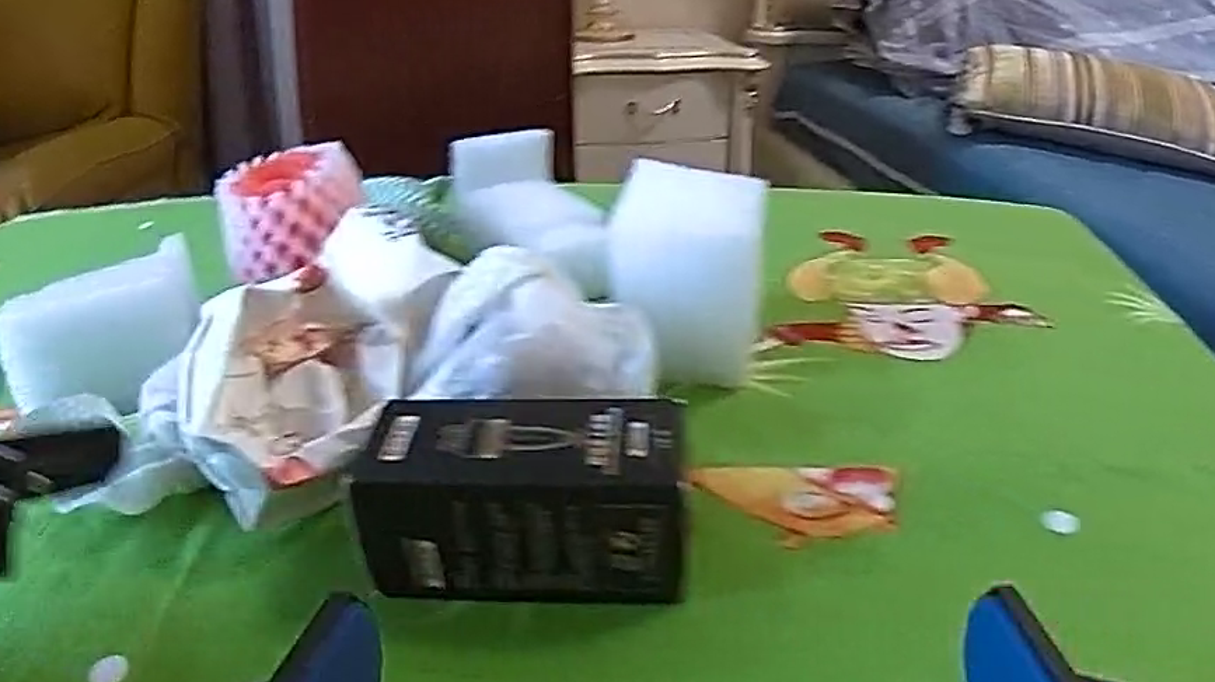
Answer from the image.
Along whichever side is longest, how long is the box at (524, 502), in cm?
Roughly 8.2 centimetres.
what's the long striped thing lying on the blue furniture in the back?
a striped cushion
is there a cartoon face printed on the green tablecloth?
yes, there's a cartoon face on it.
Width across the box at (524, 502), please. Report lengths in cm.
Looks like 5.3 centimetres.
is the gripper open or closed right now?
it's open
